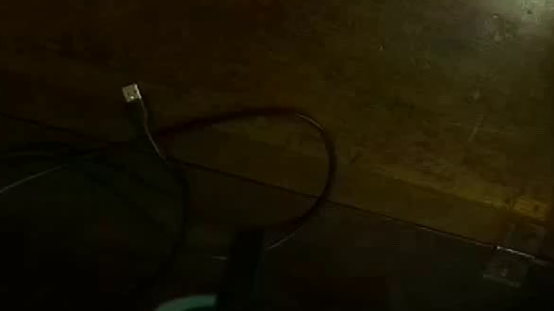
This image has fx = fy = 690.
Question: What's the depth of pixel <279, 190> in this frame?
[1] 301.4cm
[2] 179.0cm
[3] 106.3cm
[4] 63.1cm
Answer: [4] 63.1cm

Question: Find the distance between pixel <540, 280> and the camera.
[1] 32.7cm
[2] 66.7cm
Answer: [2] 66.7cm

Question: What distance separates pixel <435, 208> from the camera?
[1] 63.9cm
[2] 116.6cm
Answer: [1] 63.9cm

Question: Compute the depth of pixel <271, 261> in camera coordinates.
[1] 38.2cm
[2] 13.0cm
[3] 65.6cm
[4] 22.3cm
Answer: [3] 65.6cm

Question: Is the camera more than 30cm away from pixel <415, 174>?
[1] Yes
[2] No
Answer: [1] Yes

